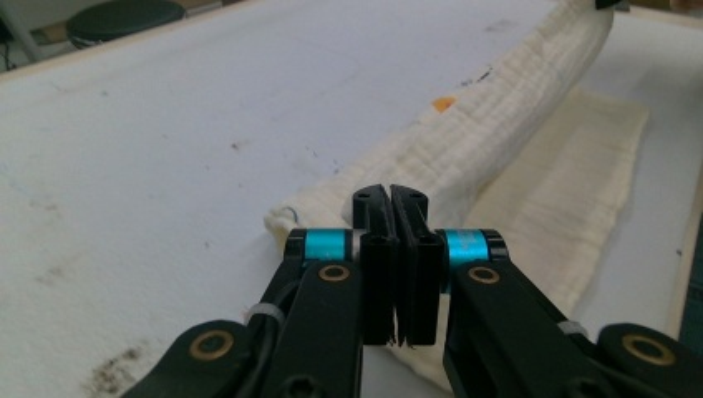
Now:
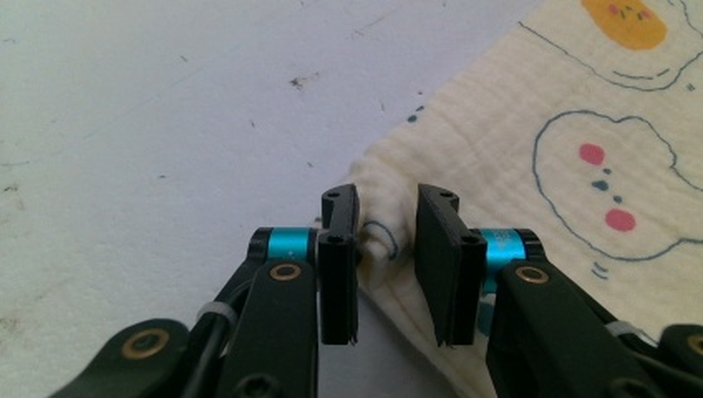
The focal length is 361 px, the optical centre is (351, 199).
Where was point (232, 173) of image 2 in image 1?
[194, 193]
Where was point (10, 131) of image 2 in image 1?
[47, 179]
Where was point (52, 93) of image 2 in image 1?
[75, 157]
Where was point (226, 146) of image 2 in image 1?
[190, 180]
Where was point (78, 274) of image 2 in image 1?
[96, 247]
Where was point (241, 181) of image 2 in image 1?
[199, 196]
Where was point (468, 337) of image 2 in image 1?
on the gripper
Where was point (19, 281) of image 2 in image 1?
[58, 253]
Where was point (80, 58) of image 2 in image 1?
[94, 138]
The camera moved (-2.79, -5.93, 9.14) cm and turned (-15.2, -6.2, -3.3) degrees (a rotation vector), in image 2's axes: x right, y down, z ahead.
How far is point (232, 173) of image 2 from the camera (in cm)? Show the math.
In image 1: (194, 193)
Lens distortion: small
Corrected for the turn = (194, 193) rotated by (15.2, 6.2, 3.3) degrees = (236, 89)
Disparity in y = 89 − 173 = -84 px
Pixels from centre = 89 − 199 = -110 px
Depth = (focal length × move down − pixels from centre × move ahead) / disparity = (361 × (-5.93) − (-110) × 9.14) / (-84) = (-2140.73 − (-1005.4)) / (-84) = -1135.33 / (-84) = 13.5 cm
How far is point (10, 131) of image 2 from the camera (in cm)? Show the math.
In image 1: (47, 179)
Lens distortion: small
Corrected for the turn = (47, 179) rotated by (15.2, 6.2, 3.3) degrees = (98, 69)
Disparity in x = 98 − 10 = 88 px
Pixels from centre = 98 − 351 = -253 px
Depth = (focal length × move right − pixels from centre × move ahead) / disparity = (361 × (-2.79) − (-253) × 9.14) / 88 = (-1007.19 − (-2312.42)) / 88 = 1305.23 / 88 = 14.8 cm
